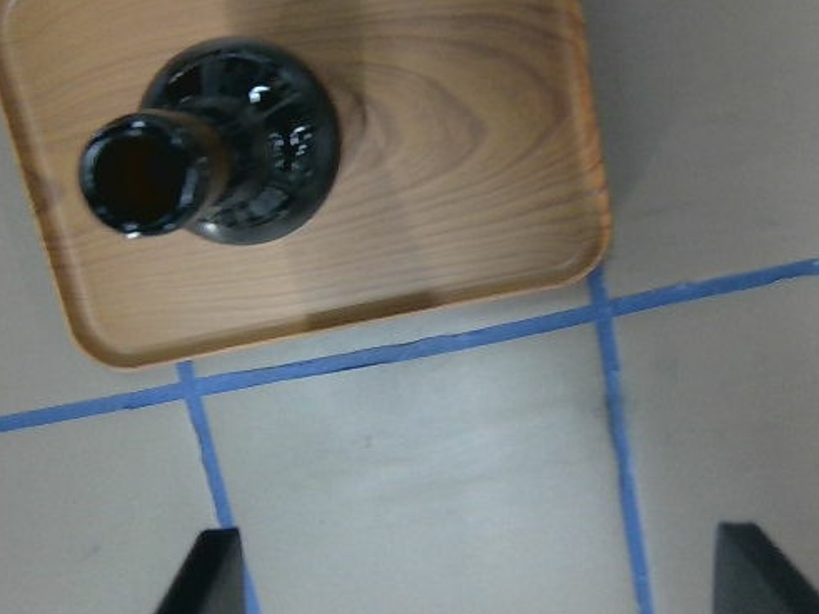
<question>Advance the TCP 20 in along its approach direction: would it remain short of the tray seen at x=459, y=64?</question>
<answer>no</answer>
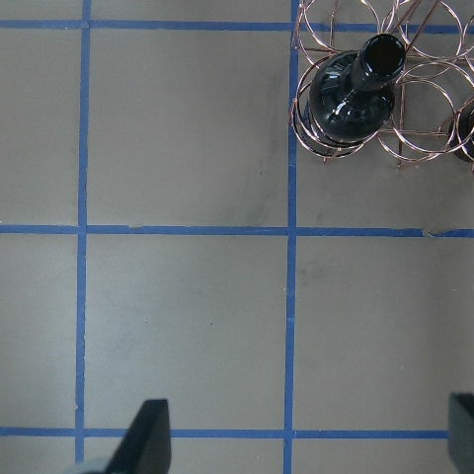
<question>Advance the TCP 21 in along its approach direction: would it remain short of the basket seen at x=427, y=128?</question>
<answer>no</answer>
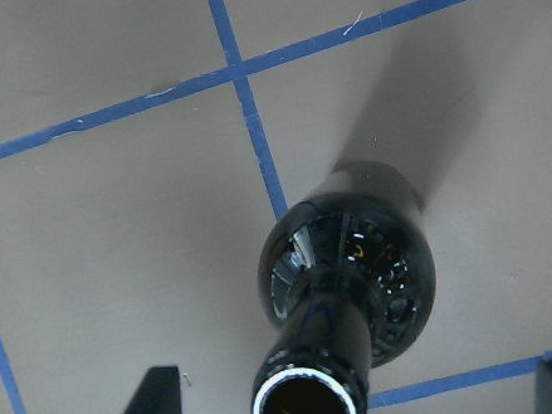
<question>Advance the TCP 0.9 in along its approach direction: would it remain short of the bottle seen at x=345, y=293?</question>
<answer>yes</answer>
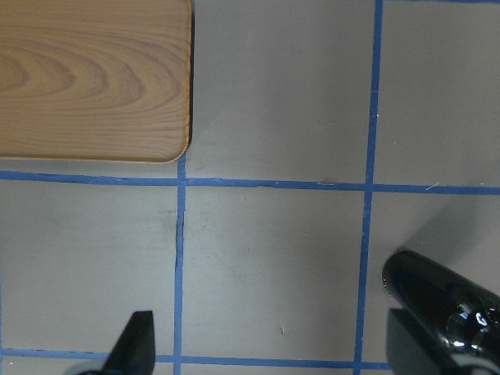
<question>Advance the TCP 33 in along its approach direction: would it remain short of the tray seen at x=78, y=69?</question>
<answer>no</answer>
